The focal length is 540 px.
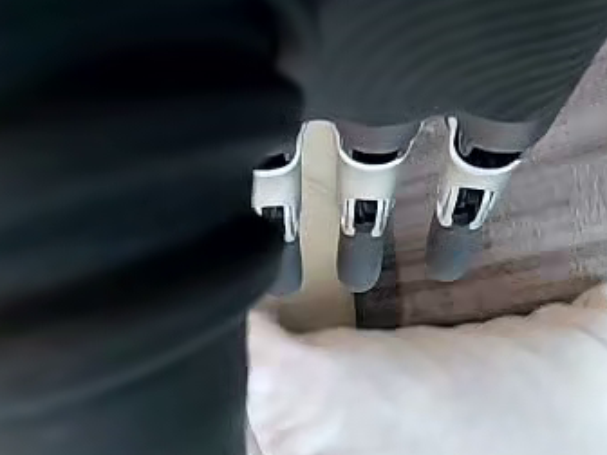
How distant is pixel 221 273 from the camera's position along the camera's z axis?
0.201 ft

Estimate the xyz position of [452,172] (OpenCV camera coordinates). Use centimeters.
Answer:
(3.8, -1.3, 14.1)

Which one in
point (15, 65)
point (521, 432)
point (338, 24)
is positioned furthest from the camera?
point (521, 432)

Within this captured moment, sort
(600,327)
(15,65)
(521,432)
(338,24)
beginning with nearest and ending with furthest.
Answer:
(15,65)
(338,24)
(521,432)
(600,327)

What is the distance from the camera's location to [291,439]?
13.79 inches

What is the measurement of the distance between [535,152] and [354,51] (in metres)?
0.560

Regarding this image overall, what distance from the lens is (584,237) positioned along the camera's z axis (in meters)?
0.544

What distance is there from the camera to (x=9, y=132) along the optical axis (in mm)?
47

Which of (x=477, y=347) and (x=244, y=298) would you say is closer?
(x=244, y=298)

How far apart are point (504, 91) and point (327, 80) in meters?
0.032

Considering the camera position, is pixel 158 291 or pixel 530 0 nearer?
pixel 158 291

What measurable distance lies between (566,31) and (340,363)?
13.26 inches

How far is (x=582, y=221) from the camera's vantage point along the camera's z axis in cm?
54.8

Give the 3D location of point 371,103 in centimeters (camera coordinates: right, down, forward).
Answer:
(1.1, -1.9, 9.3)

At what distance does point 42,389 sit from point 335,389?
345 millimetres

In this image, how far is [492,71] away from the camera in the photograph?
90 mm

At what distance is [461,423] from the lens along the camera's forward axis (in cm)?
39.3

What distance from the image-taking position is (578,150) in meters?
0.562

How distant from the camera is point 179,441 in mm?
61

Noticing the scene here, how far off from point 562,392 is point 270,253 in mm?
461

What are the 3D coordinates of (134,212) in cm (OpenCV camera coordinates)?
(-1.6, -0.1, 5.4)

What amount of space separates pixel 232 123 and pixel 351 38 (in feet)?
0.086
